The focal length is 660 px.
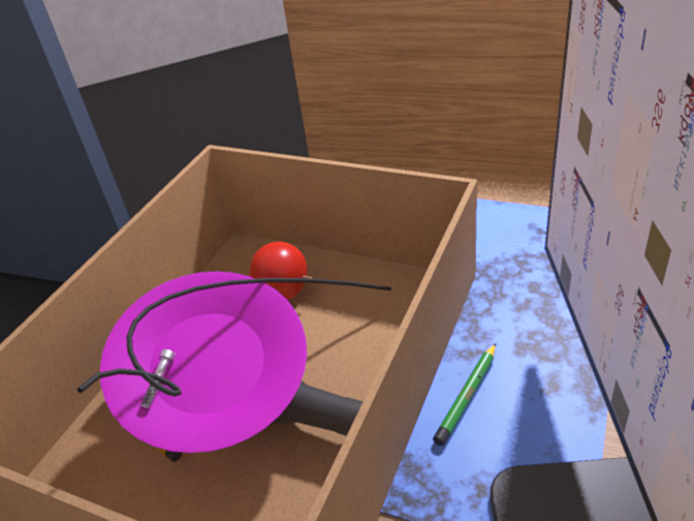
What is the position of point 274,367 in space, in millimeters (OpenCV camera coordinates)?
(-59, 87, 538)

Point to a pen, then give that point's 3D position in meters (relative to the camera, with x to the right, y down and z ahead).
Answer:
(464,397), at (0.100, 0.117, 0.566)

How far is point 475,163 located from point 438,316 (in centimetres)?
55.3

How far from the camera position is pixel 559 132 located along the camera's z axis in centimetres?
50.6

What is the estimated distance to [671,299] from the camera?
33.4 centimetres

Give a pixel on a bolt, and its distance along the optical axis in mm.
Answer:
(161, 369), 528 mm

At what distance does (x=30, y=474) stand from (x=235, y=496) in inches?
7.31

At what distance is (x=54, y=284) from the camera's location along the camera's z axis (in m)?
2.10

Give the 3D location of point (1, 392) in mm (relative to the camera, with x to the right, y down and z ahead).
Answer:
(-273, 104, 523)

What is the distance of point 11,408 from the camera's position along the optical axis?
0.54 meters

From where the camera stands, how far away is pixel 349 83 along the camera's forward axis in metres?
1.05

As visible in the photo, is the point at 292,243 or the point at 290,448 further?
the point at 292,243

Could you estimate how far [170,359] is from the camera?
535 mm

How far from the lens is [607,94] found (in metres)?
0.40

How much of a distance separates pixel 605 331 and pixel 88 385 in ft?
1.10

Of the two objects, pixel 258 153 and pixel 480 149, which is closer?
pixel 258 153

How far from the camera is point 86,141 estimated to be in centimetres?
167.8

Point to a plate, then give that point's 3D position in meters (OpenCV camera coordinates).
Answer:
(212, 364), at (-0.111, 0.085, 0.545)

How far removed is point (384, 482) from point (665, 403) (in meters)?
0.22
